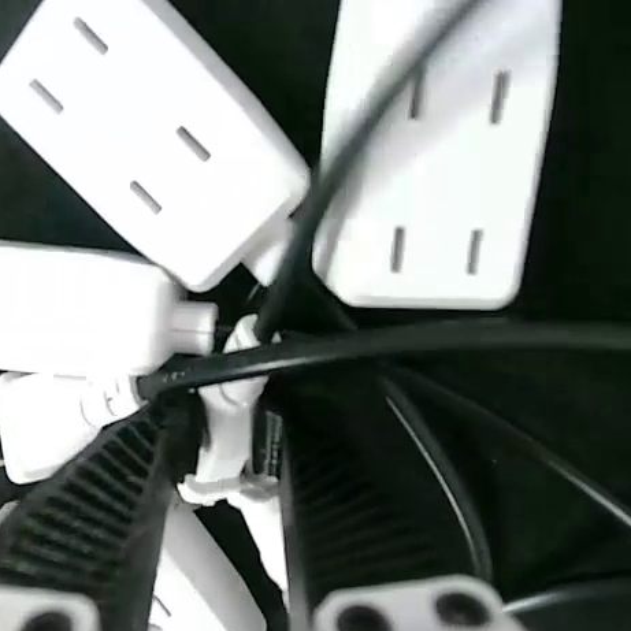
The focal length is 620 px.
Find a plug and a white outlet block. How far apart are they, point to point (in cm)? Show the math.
Plug: pixel (114, 89), depth ≈ 9.5 cm
White outlet block: pixel (427, 229), depth ≈ 9.2 cm
Offset across the image ≈ 5.2 cm
Depth offset = 9.5 - 9.2 = 0.3 cm
Total distance = √(offset across the image² + depth offset²) = √(5.2² + 0.3²) = 5.2 cm
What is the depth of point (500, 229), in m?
0.090
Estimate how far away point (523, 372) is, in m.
0.119
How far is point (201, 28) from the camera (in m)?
0.106
